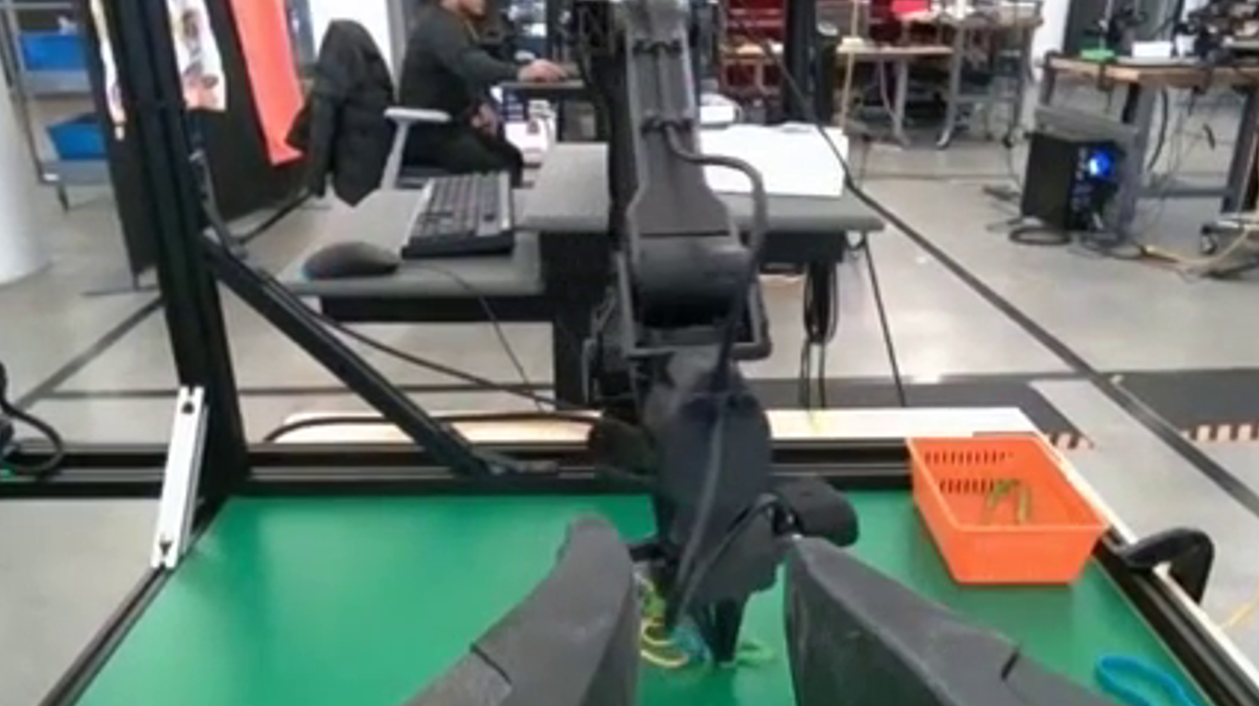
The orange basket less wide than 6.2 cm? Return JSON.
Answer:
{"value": false}
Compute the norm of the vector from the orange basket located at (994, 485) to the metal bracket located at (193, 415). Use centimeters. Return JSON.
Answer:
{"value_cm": 66.7}
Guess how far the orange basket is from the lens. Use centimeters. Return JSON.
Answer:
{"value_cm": 81.4}
